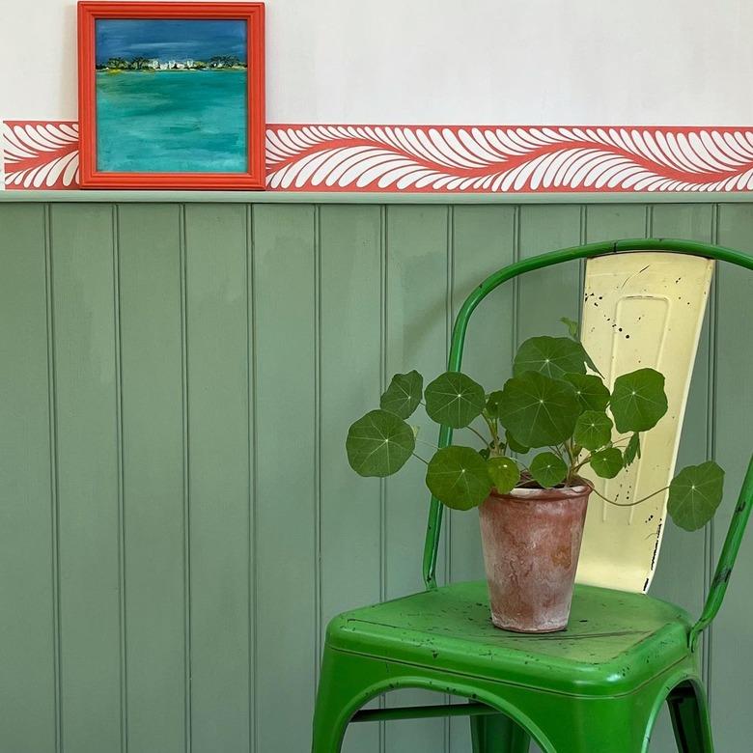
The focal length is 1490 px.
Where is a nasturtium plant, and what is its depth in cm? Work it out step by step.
Pixel: (531, 432)
Edges: (354, 423), (722, 472)
Apparent size = √((722 - 354)² + (472 - 423)²) = 371 px
Physical size ≈ 35.4 cm
Depth = focal length × physical size / apparent size = 1490 × 35.4 / 371 = 142.2 cm
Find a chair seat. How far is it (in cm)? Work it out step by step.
Pixel: (544, 659)
Edges: (327, 630), (686, 648)
Apparent size = √((686 - 327)² + (648 - 630)²) = 359 px
Physical size ≈ 34.2 cm
Depth = focal length × physical size / apparent size = 1490 × 34.2 / 359 = 141.9 cm
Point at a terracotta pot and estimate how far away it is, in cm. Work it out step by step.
Pixel: (533, 555)
Edges: (523, 630), (541, 489)
Apparent size = √((541 - 523)² + (630 - 489)²) = 142 px
Physical size ≈ 13.6 cm
Depth = focal length × physical size / apparent size = 1490 × 13.6 / 142 = 142.7 cm
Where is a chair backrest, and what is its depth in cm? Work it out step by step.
Pixel: (620, 345)
Edges: (623, 588), (655, 252)
Apparent size = √((655 - 623)² + (588 - 252)²) = 338 px
Physical size ≈ 36.9 cm
Depth = focal length × physical size / apparent size = 1490 × 36.9 / 338 = 162.7 cm
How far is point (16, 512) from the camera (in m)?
1.76
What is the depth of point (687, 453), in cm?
176.4
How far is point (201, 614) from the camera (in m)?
1.77
